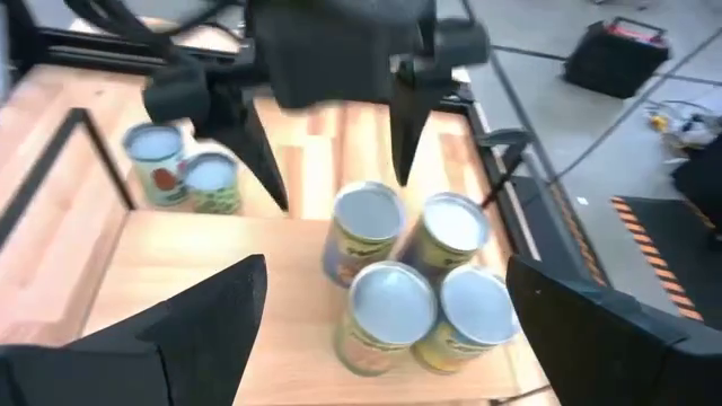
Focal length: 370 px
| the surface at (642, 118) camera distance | 256.4 centimetres |
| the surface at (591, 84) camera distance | 266.9 centimetres |
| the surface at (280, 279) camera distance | 38.4 centimetres |
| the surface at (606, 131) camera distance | 235.3 centimetres |
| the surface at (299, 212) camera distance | 49.2 centimetres |
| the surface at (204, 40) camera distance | 69.1 centimetres |
